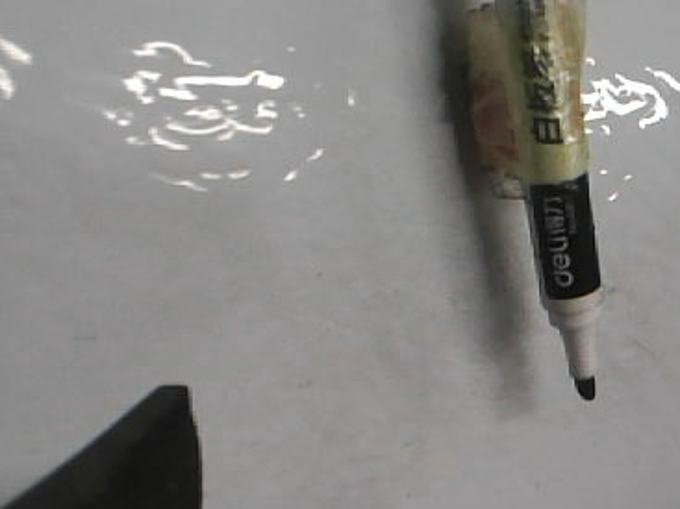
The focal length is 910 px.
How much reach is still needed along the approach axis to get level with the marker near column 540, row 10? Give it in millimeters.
About 94 millimeters, forward only.

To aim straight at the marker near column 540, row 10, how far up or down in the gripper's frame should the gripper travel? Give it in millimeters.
Jog 42 millimeters up.

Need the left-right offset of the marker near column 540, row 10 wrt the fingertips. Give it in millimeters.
Probably 18 millimeters to the right.

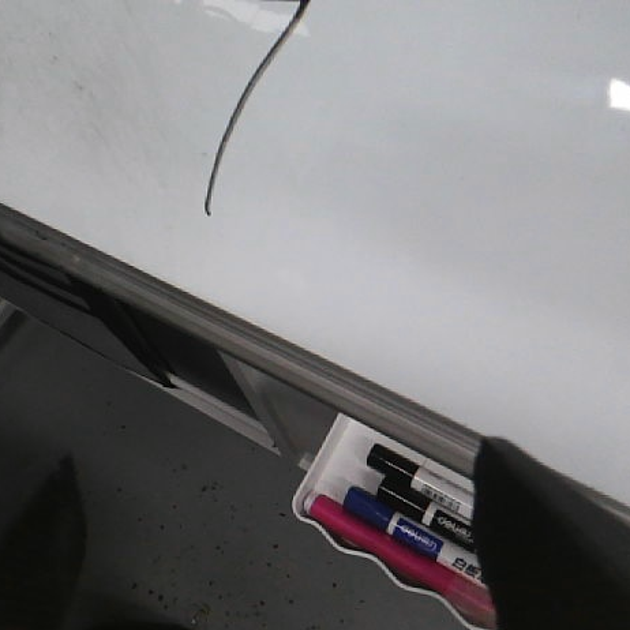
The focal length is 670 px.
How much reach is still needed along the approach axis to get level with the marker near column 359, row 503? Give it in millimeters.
About 249 millimeters, forward only.

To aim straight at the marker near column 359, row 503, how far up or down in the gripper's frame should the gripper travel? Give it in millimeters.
Jog 187 millimeters down.

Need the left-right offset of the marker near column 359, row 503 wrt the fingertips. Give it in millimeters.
Probably 57 millimeters to the right.

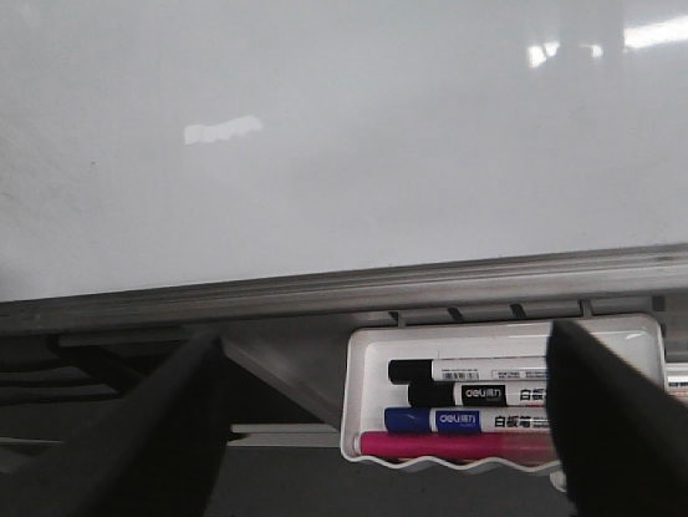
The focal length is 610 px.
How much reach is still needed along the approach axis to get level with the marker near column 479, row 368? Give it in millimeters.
About 235 millimeters, forward only.

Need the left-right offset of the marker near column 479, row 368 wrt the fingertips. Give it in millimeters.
Probably 66 millimeters to the right.

